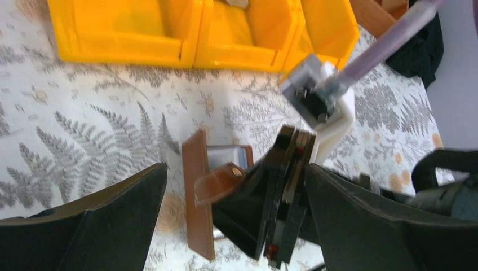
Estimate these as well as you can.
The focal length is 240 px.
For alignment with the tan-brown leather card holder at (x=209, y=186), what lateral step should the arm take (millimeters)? left: 22 millimetres
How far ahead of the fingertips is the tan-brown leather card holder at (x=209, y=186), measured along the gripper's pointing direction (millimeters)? about 12 millimetres
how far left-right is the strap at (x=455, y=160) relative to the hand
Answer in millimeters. right: 109 millimetres
